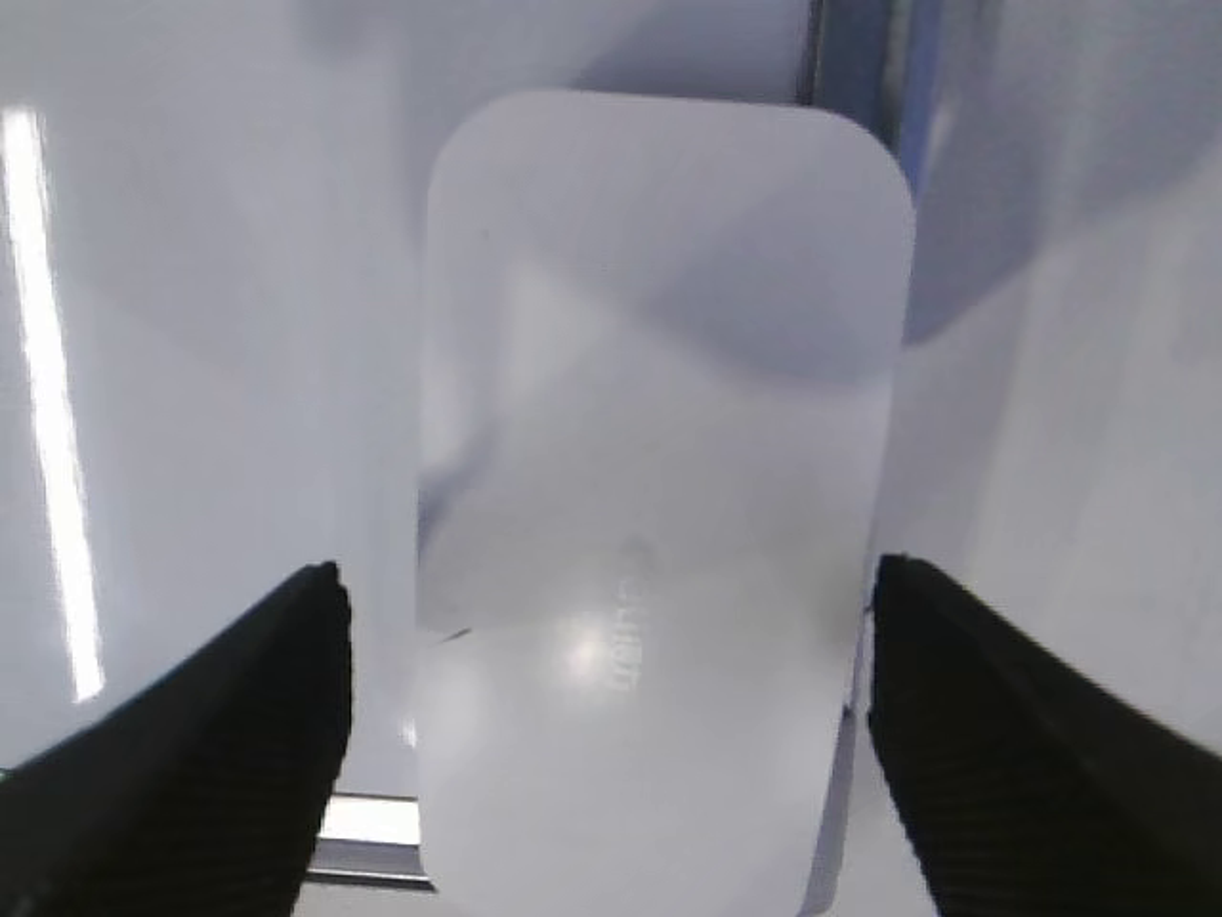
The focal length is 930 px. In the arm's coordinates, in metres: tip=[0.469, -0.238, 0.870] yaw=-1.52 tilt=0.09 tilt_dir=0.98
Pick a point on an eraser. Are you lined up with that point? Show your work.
Eraser: at (661, 383)
Going straight down, the gripper lands at: (609, 585)
Gap right in the image ≈ 0.006 m
Gap up in the image ≈ 0.029 m
Image right, in the arm's axes = (cos(yaw), sin(yaw)) = (cos(-1.52), sin(-1.52)) = (0.051, -0.999)
Image up, in the arm's axes = (-sin(yaw), cos(yaw)) = (0.999, 0.051)
Move = gap right × image right + gap up × image up = 0.006 × (0.051, -0.999) + 0.029 × (0.999, 0.051) = (0.029, -0.005) m
New position = tip + move = (0.469, -0.238) + (0.029, -0.005) = (0.498, -0.243) m
Length of the move = √(0.029² + (-0.005)²) = 0.029 m
Lined up (within 0.02 m)? 0.029 ≥ 0.02, so no
